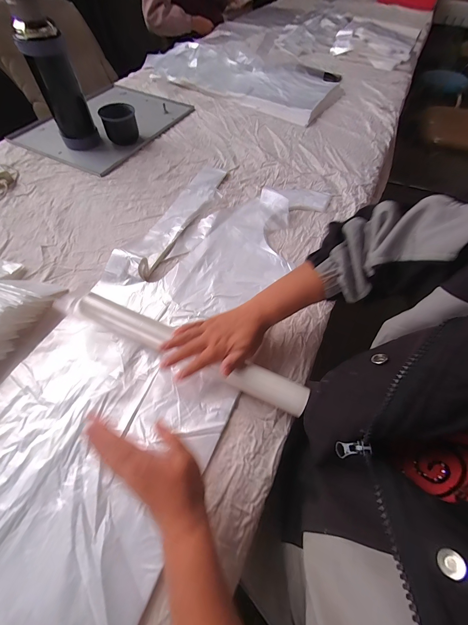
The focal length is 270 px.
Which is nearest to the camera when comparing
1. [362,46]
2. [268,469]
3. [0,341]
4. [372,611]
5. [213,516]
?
[372,611]

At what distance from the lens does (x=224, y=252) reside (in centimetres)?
52.4

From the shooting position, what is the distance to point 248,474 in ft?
1.10

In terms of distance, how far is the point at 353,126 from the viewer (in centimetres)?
79.5

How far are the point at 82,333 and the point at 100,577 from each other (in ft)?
0.96

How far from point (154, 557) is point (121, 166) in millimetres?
764

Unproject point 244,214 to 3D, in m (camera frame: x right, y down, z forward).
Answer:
(0.023, -0.214, 0.584)

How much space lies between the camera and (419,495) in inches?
5.88

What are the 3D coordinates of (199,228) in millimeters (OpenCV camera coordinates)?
(-73, -176, 560)

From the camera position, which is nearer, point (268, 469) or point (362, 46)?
point (268, 469)

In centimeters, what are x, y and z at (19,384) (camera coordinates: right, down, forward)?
(-30.1, 10.0, 37.5)

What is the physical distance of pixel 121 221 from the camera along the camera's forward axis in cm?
57.2

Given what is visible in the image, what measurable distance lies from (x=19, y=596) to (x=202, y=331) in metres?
0.33

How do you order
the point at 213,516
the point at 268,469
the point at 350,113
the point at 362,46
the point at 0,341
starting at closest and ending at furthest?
the point at 213,516, the point at 268,469, the point at 0,341, the point at 350,113, the point at 362,46

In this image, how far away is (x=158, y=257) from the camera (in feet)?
1.67

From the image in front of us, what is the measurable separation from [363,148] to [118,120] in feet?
2.16

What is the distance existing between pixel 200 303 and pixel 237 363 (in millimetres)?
147

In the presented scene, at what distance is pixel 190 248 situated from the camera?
529mm

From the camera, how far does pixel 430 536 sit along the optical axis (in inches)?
5.15

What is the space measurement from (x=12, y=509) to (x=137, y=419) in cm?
15.4

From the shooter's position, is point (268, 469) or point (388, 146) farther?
point (388, 146)

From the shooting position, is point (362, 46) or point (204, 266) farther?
point (362, 46)

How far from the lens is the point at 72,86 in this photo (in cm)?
64.0
